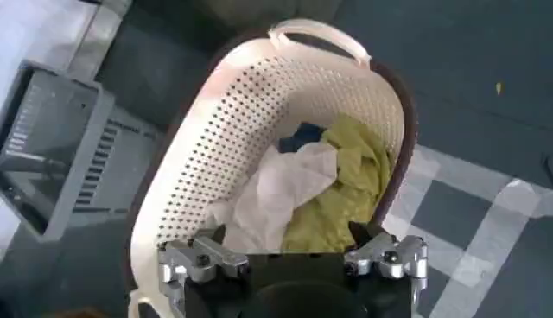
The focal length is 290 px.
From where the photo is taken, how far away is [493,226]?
0.373m

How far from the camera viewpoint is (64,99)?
707 mm

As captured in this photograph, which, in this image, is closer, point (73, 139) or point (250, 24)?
point (250, 24)

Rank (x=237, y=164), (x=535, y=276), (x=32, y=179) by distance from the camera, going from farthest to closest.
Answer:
(x=32, y=179) → (x=237, y=164) → (x=535, y=276)

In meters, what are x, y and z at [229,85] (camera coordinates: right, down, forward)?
(-0.068, -0.109, 0.406)

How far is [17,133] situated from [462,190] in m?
0.947

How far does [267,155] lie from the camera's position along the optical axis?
49.6cm

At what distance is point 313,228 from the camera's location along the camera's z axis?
37.0 centimetres

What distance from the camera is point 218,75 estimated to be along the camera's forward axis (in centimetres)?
38.7

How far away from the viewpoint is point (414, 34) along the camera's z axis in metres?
0.478

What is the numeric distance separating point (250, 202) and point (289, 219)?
7.1cm

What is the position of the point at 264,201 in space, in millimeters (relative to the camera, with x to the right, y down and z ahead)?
(-18, 56, 407)

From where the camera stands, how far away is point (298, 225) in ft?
1.245

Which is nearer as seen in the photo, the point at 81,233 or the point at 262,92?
the point at 262,92

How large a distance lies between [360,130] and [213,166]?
23.7 cm

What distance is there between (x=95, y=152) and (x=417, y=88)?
0.579m

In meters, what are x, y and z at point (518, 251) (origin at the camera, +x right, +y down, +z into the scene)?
(0.303, 0.111, 0.357)

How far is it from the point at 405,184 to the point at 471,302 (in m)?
0.173

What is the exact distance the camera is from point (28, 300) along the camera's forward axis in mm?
888

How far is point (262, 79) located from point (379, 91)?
18.9 cm

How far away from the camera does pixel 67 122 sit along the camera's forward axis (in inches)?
29.07

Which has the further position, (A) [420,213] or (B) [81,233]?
(B) [81,233]

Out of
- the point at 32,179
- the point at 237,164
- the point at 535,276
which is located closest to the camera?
the point at 535,276
